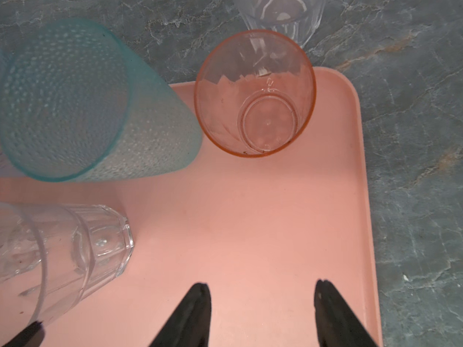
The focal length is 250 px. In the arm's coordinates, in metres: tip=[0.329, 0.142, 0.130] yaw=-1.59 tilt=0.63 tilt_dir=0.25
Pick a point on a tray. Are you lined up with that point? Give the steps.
Tray: at (259, 224)
Spot straight below the gripper: (284, 237)
Offset right in the picture ≈ -0.022 m
Offset up in the picture ≈ 0.010 m
Picture right, in the arm's axes = (cos(yaw), sin(yaw)) = (cos(-1.59), sin(-1.59)) = (-0.019, -1.000)
Picture up, in the arm's axes = (-sin(yaw), cos(yaw)) = (1.000, -0.019)
Move = offset right × picture right + offset up × picture up = -0.022 × (-0.019, -1.000) + 0.010 × (1.000, -0.019) = (0.010, 0.022) m
Target = tip + move = (0.329, 0.142) + (0.010, 0.022) = (0.339, 0.164) m
Length of the move = √(0.010² + 0.022²) = 0.024 m
Lined up (within 0.02 m)? 0.024 ≥ 0.02, so no
